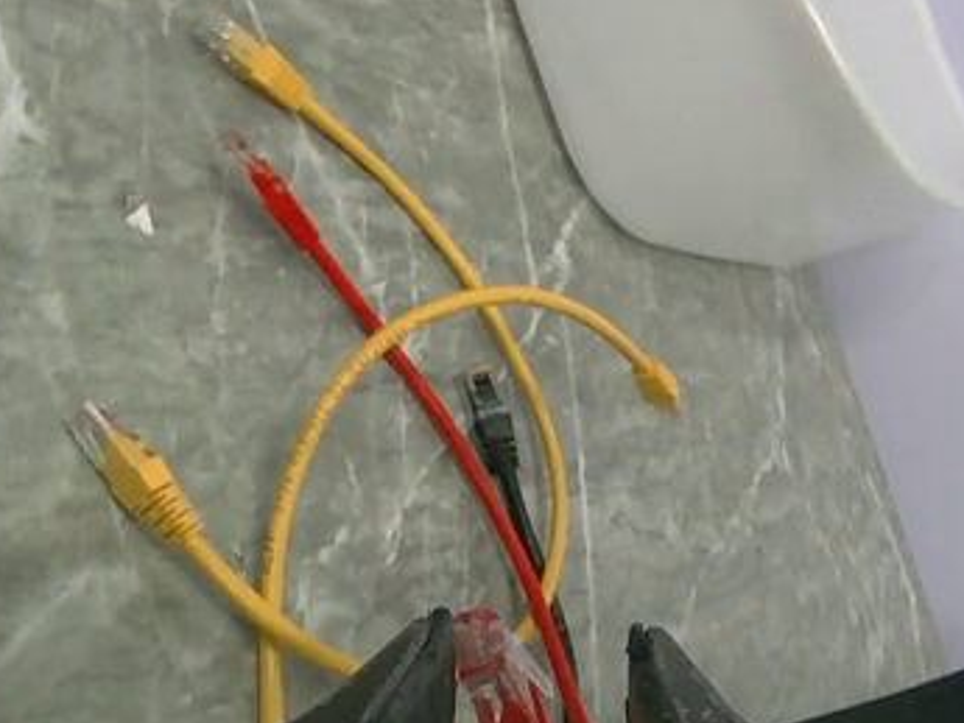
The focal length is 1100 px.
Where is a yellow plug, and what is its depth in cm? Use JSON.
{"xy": [135, 478], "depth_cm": 27.6}
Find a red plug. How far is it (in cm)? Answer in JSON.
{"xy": [495, 674], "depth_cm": 15.9}
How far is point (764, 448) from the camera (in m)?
0.64
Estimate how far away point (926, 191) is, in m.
0.52
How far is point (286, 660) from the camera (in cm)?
31.3
